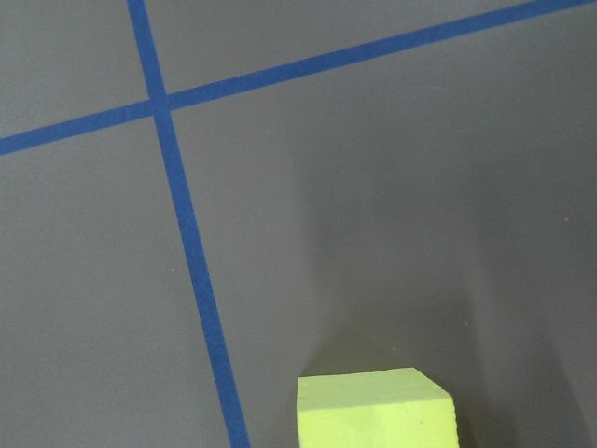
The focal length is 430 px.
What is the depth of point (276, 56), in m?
0.252
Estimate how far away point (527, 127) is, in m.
0.245
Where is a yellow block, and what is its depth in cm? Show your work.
Location: (395, 408)
Endpoints: (297, 407), (453, 407)
Size in the image = 453 - 297 = 156 px
True size ≈ 6.0 cm
Depth = focal length × true size / size in the image = 430 × 6.0 / 156 = 16.5 cm
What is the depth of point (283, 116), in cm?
24.8
